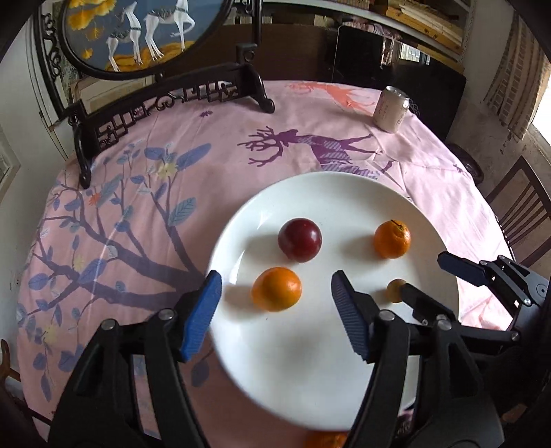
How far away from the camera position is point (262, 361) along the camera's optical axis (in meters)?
0.141

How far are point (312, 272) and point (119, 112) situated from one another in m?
0.398

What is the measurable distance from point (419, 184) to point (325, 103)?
0.891 ft

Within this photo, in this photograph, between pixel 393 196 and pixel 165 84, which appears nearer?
pixel 393 196

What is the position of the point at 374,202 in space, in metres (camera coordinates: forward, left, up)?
(0.229, -0.116, 0.019)

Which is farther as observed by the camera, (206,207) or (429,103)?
(429,103)

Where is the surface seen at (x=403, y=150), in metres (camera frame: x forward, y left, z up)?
(0.327, -0.236, 0.125)

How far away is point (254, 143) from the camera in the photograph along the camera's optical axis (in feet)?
0.995

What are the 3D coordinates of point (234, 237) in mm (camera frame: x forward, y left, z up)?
(185, 36, -17)

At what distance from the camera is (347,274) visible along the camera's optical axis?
0.194m

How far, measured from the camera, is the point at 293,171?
270 millimetres

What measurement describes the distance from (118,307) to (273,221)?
192 millimetres

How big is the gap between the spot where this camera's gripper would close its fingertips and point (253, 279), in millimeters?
59

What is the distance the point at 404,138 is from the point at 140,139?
520 millimetres

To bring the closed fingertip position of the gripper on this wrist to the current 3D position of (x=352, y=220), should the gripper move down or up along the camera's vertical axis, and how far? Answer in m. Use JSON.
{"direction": "up", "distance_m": 0.033}

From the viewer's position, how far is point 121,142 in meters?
0.305

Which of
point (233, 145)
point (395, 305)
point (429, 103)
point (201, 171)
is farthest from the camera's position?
point (429, 103)

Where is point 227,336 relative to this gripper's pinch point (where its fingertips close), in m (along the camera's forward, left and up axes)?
(0.009, 0.036, -0.055)

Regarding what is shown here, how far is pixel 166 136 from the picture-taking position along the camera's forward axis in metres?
0.312

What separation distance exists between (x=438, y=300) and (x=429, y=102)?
1.534 meters

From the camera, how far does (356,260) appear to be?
0.666ft

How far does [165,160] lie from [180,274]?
0.588 feet

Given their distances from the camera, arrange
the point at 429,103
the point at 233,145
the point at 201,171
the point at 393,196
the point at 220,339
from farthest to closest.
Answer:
the point at 429,103 > the point at 233,145 > the point at 201,171 > the point at 393,196 > the point at 220,339

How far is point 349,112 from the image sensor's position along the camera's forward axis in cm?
40.0

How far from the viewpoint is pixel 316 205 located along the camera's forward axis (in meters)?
0.228

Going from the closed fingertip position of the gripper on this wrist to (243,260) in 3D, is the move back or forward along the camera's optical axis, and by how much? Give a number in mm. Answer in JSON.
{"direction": "forward", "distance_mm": 58}
